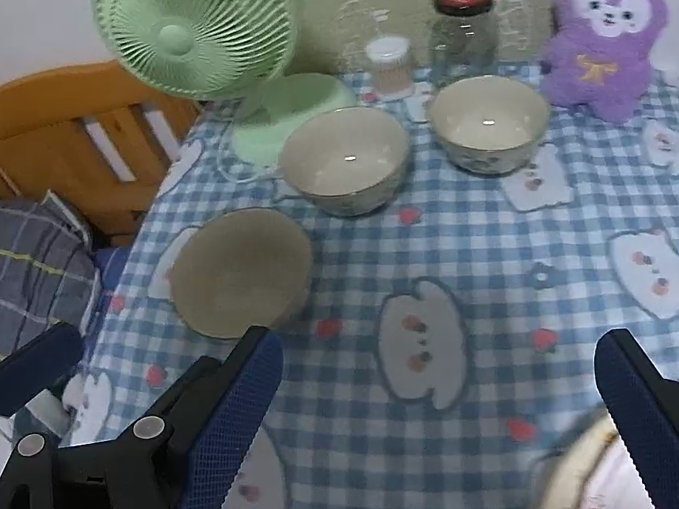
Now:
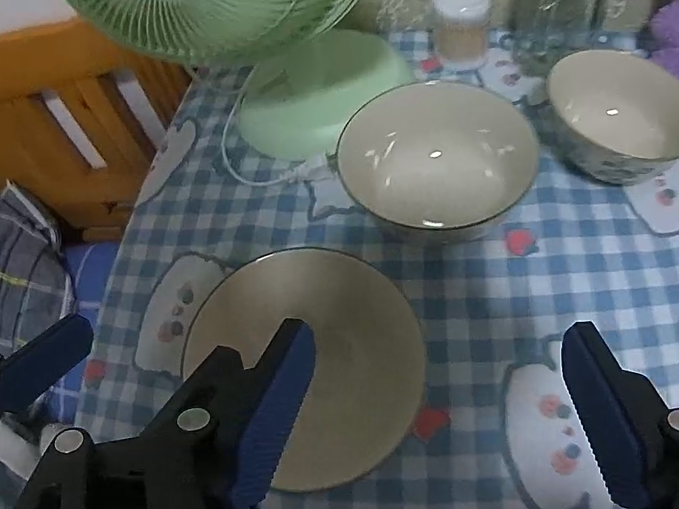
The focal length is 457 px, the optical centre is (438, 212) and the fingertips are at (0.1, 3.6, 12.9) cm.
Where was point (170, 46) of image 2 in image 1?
[179, 88]
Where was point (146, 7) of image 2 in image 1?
[164, 65]
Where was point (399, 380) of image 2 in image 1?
[309, 300]
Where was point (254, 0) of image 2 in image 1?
[225, 61]
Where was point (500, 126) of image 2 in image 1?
[389, 137]
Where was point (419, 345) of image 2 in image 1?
[327, 280]
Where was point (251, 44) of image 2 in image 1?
[226, 87]
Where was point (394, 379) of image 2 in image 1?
[305, 300]
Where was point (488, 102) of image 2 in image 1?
[380, 120]
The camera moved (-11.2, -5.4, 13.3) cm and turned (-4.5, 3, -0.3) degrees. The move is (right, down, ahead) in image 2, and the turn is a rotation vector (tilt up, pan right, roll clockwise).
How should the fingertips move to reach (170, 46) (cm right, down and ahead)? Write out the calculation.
Same point in image 1: (179, 88)
Lens distortion: too large to triangulate
Depth ~ 22.8 cm
Right of the camera ~ -16.2 cm
Down from the camera ~ -10.0 cm
From the fingertips = (right, down, depth) - fingertips = (-16.2, -10.0, 22.8) - (0.1, 3.6, 12.9) = (-16.3, -13.6, 9.9) cm
Would closing now pinch that exact spot? no
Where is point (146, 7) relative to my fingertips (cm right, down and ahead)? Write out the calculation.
Same point in image 1: (164, 65)
Lens distortion: too large to triangulate
Depth ~ 19.6 cm
Right of the camera ~ -16.2 cm
Down from the camera ~ -11.3 cm
From the fingertips = (right, down, depth) - fingertips = (-16.2, -11.3, 19.6) - (0.1, 3.6, 12.9) = (-16.3, -14.9, 6.7) cm
Would closing now pinch that exact spot? no
